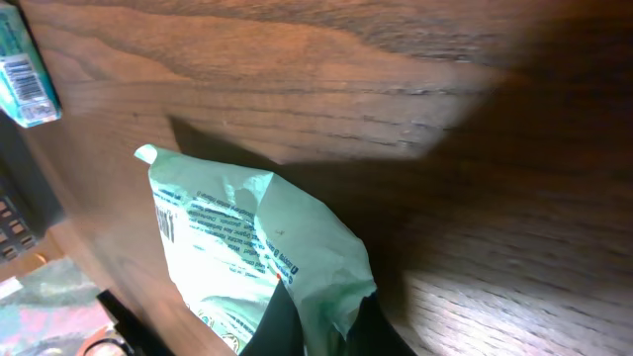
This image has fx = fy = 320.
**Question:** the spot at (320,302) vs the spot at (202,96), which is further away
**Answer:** the spot at (202,96)

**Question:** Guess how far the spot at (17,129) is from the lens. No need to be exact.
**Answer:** 394 millimetres

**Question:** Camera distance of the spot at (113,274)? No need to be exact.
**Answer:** 444 millimetres

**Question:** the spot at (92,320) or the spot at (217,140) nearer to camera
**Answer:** the spot at (217,140)

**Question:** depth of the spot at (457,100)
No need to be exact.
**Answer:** 62 millimetres

